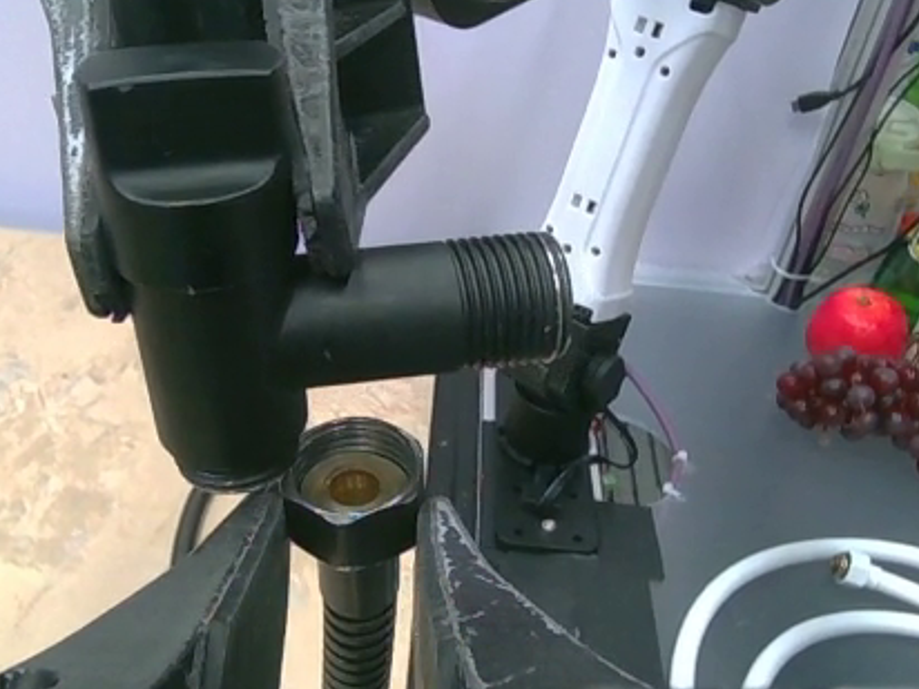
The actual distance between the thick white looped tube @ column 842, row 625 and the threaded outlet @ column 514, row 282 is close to 0.523 m.
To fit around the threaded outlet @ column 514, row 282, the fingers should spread 0.016 m.
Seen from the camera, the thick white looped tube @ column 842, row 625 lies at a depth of 0.542 m.
